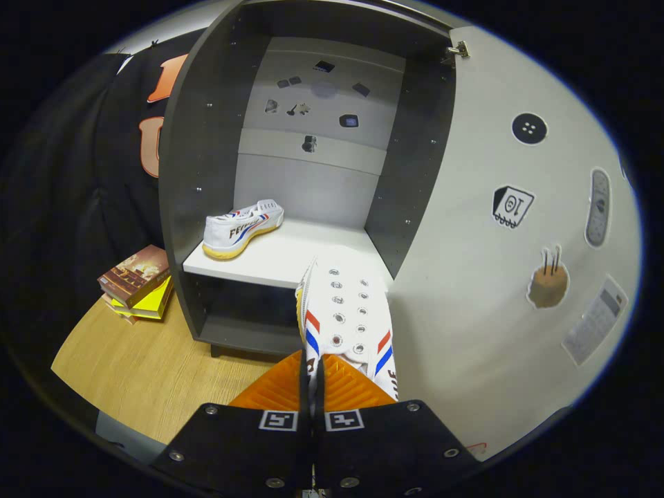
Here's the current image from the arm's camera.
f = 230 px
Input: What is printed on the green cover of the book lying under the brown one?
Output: The cover is yellow, not green.
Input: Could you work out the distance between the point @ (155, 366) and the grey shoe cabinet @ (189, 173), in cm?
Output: 47.4 cm
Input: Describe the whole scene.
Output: A dark grey cabinet stands open on a wood-look surface, with a white shoe on its white shelf and a second one held by a gripper in front. Stickers decorate the inside of the cabinet and the pale door on the right. A small stack of books lies to the left, near a black cloth with orange shapes on it.
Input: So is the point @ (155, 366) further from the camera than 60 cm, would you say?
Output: no
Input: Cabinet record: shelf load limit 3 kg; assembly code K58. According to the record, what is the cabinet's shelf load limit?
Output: 3 kg
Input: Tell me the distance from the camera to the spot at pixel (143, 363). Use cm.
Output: 31.3 cm
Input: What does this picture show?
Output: A gripper with orange fingers holds a white shoe in front of an open grey cabinet, where another white shoe sits on a shelf.
